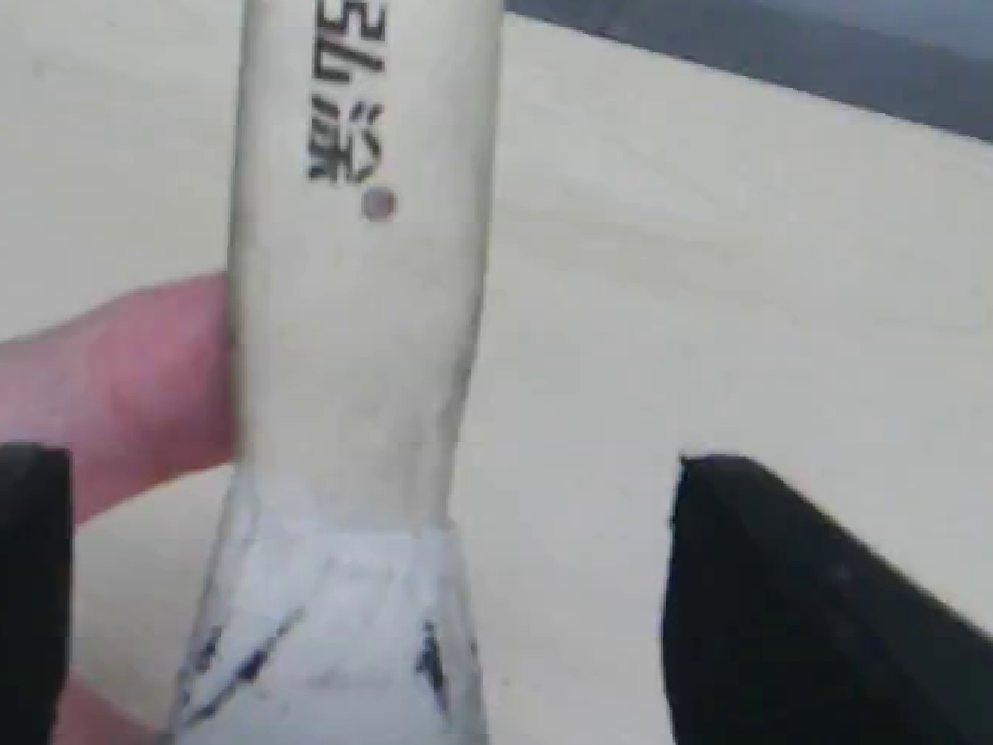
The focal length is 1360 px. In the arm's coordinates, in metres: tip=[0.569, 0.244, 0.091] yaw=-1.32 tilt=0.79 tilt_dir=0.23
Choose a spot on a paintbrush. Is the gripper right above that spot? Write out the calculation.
Paintbrush: pixel (379, 143)
Where the gripper would land: (374, 549)
Error right in the picture ≈ -0.001 m
Error up in the picture ≈ 0.028 m
Picture right, in the arm's axes = (cos(yaw), sin(yaw)) = (cos(-1.32), sin(-1.32)) = (0.248, -0.969)
Picture up, in the arm's axes = (-sin(yaw), cos(yaw)) = (0.969, 0.248)
Move = error right × picture right + error up × picture up = -0.001 × (0.248, -0.969) + 0.028 × (0.969, 0.248) = (0.027, 0.008) m
Target = tip + move = (0.569, 0.244) + (0.027, 0.008) = (0.596, 0.252) m
Length of the move = √(0.027² + 0.008²) = 0.028 m
Lined up (within 0.02 m)? 0.028 ≥ 0.02, so no
